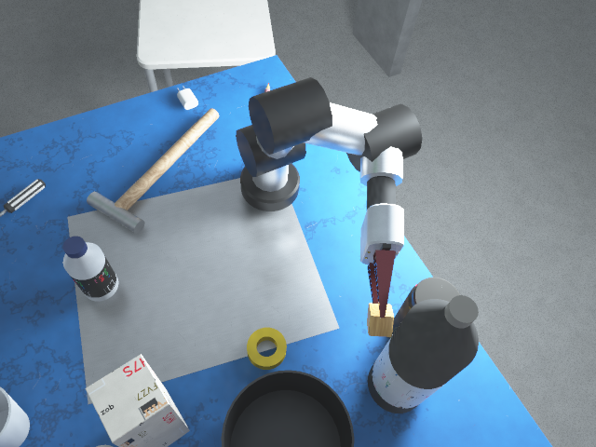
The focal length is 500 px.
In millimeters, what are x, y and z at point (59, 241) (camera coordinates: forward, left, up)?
(869, 416, -32)

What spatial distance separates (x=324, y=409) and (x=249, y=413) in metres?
0.11

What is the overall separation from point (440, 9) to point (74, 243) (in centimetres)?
237.3

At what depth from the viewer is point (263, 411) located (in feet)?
2.42

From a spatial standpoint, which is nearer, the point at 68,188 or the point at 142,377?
the point at 142,377

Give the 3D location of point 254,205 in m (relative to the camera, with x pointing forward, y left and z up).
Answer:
(0.916, 0.080, 0.033)

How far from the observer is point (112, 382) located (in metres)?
0.58

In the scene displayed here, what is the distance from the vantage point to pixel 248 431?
0.72 m

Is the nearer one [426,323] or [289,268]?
[426,323]

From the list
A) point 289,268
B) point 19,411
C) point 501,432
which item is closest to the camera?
point 19,411

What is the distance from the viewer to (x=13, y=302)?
2.651 ft

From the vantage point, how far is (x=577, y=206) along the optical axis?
76.12 inches

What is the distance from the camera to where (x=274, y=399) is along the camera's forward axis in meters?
0.75

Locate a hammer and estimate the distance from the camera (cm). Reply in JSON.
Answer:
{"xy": [149, 178], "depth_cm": 92.1}

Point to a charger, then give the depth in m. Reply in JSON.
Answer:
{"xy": [187, 99], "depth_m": 1.034}

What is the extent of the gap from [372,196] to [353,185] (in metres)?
0.23

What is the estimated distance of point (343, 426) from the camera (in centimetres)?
69.0

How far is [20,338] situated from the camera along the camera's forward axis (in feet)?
2.55

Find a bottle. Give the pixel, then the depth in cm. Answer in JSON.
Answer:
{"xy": [89, 269], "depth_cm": 73.5}

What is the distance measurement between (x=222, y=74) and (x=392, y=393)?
765mm
